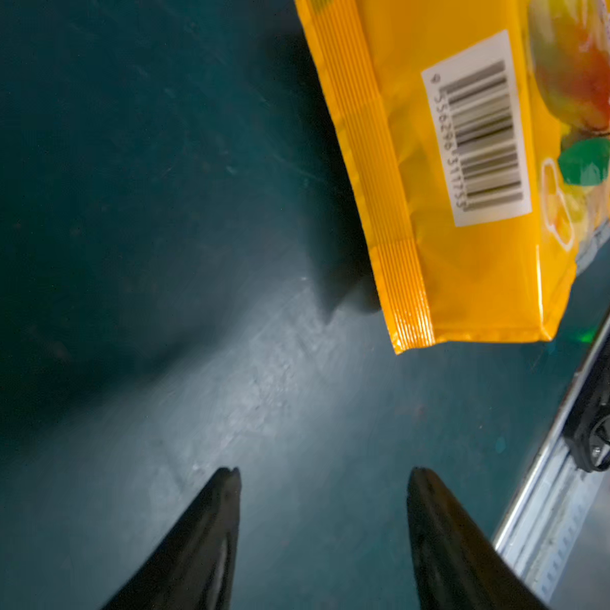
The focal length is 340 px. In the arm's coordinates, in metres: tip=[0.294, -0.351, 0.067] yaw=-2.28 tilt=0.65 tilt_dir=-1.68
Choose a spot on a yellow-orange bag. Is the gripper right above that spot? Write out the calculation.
Yellow-orange bag: pixel (474, 92)
Going straight down, the gripper lands at: (255, 414)
Offset right in the picture ~ 0.047 m
Offset up in the picture ~ 0.106 m
Picture right, in the arm's axes = (cos(yaw), sin(yaw)) = (cos(-2.28), sin(-2.28)) = (-0.651, -0.759)
Picture up, in the arm's axes = (-sin(yaw), cos(yaw)) = (0.759, -0.651)
Move = offset right * picture right + offset up * picture up = 0.047 * (-0.651, -0.759) + 0.106 * (0.759, -0.651) = (0.050, -0.105) m
Target = tip + move = (0.294, -0.351) + (0.050, -0.105) = (0.344, -0.456) m
Distance to move = sqrt(0.050**2 + (-0.105)**2) = 0.116 m
Lined up (within 0.02 m)? 0.116 >= 0.02, so no
